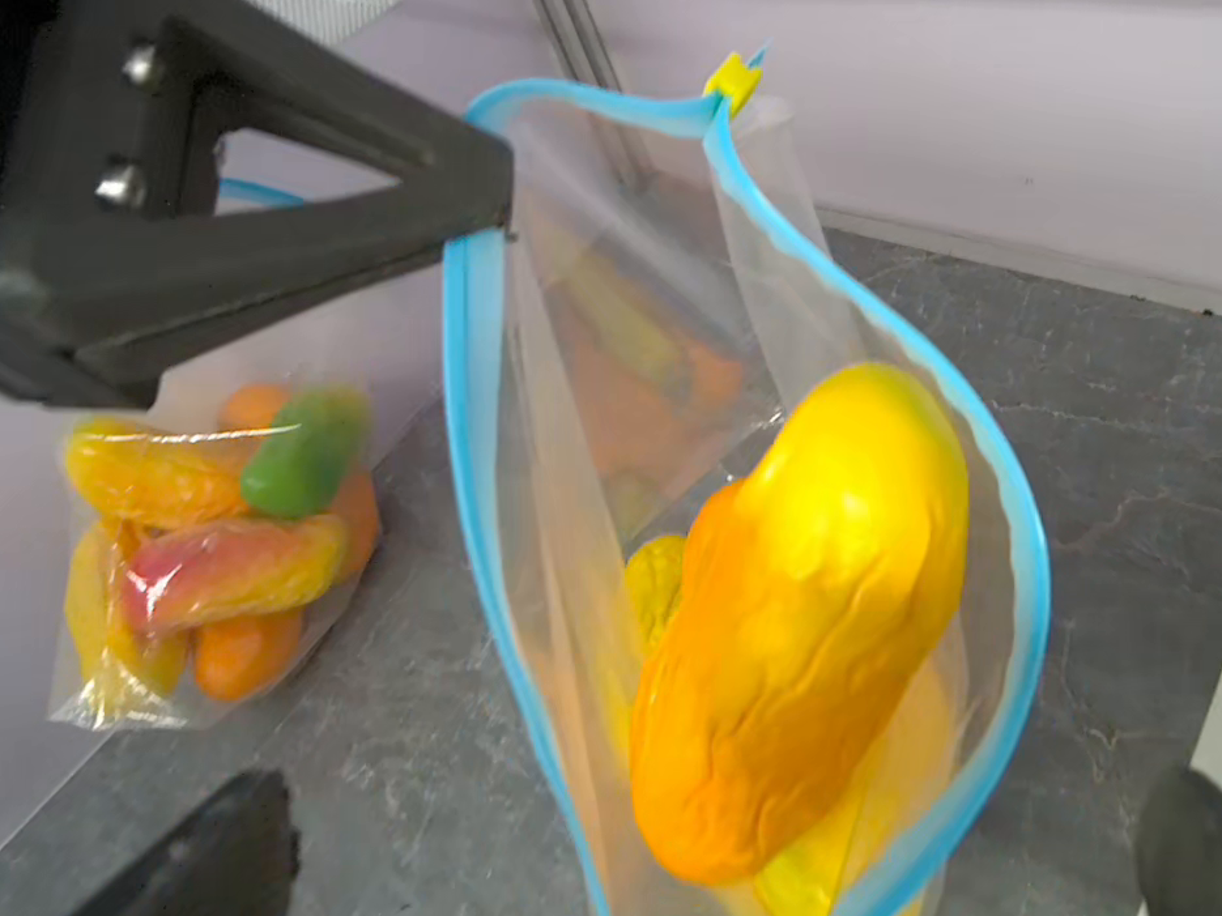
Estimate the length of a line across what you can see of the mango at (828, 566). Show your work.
Actual size ≈ 11.0 cm
Edges: (651, 849), (934, 397)
Size in pixels = √((934 − 651)² + (849 − 397)²) = 533 px
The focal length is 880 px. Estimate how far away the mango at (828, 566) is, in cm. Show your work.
Depth = focal length × actual size ÷ size in pixels = 880 × 11.0 ÷ 533 = 18.2 cm
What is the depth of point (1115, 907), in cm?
34.5
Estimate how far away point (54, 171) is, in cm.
13.2
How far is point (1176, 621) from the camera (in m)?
0.409
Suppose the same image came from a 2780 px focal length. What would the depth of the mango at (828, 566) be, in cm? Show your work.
Depth = focal length × actual size ÷ size in pixels = 2780 × 11.0 ÷ 533 = 57.4 cm
